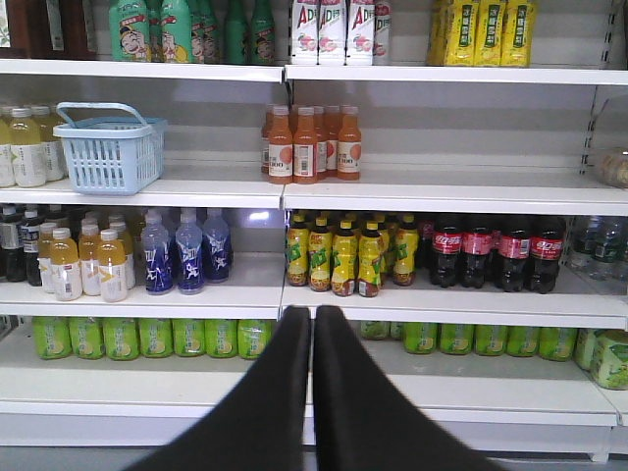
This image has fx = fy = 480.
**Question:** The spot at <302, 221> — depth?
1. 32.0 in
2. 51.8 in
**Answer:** 2

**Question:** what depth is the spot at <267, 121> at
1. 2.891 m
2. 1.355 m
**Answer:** 2

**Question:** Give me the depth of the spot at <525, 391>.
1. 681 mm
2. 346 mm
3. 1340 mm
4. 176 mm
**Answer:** 3

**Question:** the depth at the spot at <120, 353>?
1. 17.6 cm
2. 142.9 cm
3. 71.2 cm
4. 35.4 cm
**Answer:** 2

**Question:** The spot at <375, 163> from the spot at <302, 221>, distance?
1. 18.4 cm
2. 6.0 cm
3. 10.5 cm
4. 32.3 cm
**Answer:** 4

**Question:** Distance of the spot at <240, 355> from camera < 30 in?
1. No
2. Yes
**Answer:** 1

